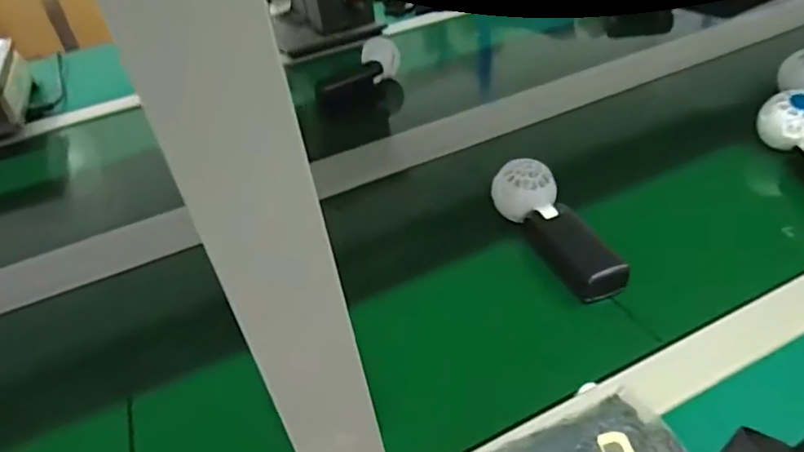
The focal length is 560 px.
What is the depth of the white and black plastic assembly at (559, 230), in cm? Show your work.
Edge pixels: (504, 164), (611, 296)
True size ~ 16.0 cm
Size in pixels = sqrt((611 - 504)**2 + (296 - 164)**2) = 170 px
Distance = focal length * true size / size in pixels = 560 * 16.0 / 170 = 52.7 cm
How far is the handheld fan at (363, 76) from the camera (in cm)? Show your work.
Edge pixels: (315, 88), (399, 51)
True size ~ 14.0 cm
Size in pixels = sqrt((399 - 315)**2 + (88 - 51)**2) = 92 px
Distance = focal length * true size / size in pixels = 560 * 14.0 / 92 = 85.2 cm
